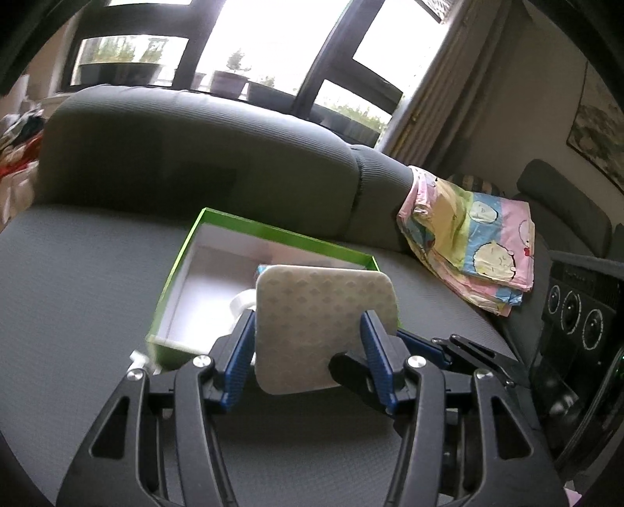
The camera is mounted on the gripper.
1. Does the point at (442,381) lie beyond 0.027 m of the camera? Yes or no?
yes
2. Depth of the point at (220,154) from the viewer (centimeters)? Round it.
I'd estimate 40 cm.
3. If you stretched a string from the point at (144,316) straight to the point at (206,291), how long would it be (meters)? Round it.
That's roughly 0.09 m.
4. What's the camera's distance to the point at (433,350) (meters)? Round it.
About 0.13 m from the camera.
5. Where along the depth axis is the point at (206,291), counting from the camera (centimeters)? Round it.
29 cm or so.
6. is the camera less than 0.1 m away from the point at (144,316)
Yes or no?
no
